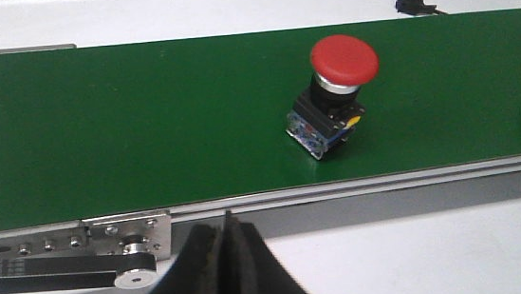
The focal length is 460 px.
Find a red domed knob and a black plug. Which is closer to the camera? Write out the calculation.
Red domed knob: at (344, 59), depth ≈ 26.6 cm
Black plug: at (409, 4), depth ≈ 51.6 cm
Comparison: 26.6 < 51.6
Answer: red domed knob
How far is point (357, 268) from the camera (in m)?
0.343
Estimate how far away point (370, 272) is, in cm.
34.2
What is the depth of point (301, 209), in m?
0.370
